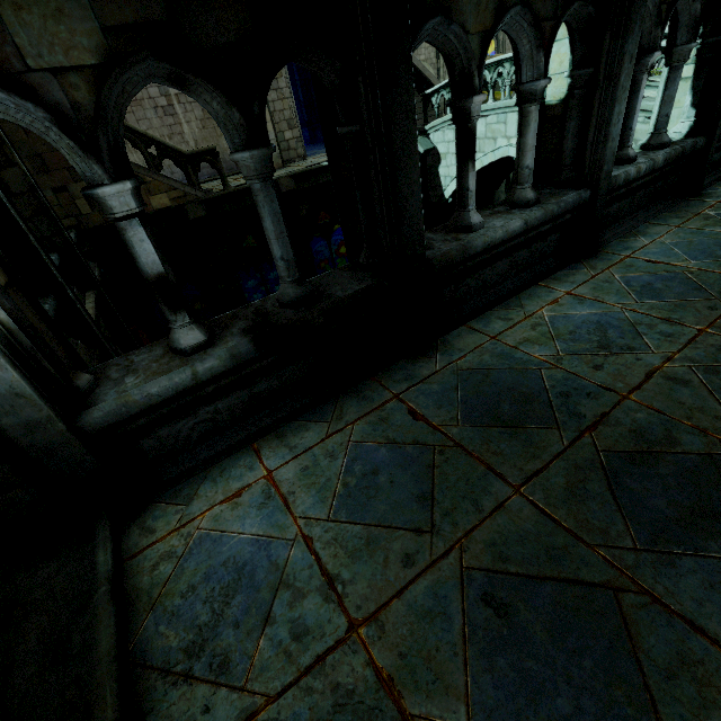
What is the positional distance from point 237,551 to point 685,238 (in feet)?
22.4

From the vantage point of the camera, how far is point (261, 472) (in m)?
3.04

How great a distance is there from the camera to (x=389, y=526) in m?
2.46

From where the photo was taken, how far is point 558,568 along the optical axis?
2086 millimetres

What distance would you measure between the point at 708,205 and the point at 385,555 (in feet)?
25.2

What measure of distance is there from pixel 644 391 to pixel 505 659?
241 cm

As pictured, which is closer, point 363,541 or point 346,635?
point 346,635

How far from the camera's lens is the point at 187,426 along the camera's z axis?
3.09m

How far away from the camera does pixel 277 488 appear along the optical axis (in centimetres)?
288

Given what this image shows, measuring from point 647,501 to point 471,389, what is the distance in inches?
59.0

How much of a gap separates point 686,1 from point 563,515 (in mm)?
6667

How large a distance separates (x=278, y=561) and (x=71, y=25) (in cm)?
329

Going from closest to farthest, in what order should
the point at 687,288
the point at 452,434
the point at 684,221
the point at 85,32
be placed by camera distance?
1. the point at 85,32
2. the point at 452,434
3. the point at 687,288
4. the point at 684,221

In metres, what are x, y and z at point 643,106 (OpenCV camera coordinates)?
(7.07, -6.34, 8.99)

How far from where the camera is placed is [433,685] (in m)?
1.77

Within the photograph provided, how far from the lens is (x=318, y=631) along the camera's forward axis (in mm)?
2041

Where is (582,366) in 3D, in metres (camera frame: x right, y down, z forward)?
(2.10, 0.06, 3.40)

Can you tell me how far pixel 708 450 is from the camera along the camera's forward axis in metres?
2.51

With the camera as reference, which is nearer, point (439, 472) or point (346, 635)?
point (346, 635)

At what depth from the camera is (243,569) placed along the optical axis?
94.5 inches

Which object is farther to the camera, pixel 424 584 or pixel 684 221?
pixel 684 221

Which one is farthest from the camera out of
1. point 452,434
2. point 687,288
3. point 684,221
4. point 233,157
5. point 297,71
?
point 297,71

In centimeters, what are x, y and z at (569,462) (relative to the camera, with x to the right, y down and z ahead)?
(152, 74, 262)
